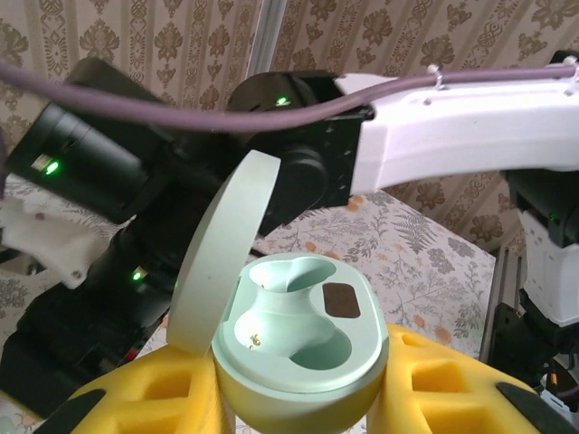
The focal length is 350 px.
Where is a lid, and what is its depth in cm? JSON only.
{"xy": [222, 241], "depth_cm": 6.6}
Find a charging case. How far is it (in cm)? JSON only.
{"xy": [292, 325], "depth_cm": 8.2}
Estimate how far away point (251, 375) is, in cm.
6.5
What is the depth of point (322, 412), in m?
0.065
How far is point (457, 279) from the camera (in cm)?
63.8
